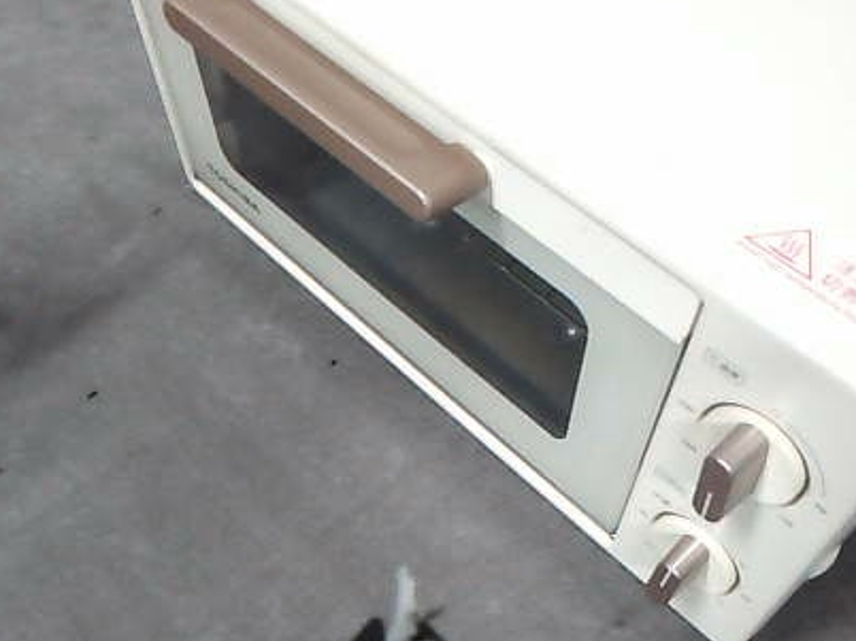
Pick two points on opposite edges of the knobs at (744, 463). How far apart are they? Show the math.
Real span ≈ 2.7 cm
Edge pixels: (703, 463), (803, 463)
Span in the image = 803 − 703 = 100 px
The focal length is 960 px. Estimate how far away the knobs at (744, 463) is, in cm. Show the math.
Depth = focal length × real span ÷ span in the image = 960 × 2.7 ÷ 100 = 25.9 cm
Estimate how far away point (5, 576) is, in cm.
43.8
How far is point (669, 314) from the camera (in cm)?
27.3
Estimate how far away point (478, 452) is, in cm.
46.6
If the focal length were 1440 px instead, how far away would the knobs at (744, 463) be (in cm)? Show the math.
Depth = focal length × real span ÷ span in the image = 1440 × 2.7 ÷ 100 = 38.9 cm
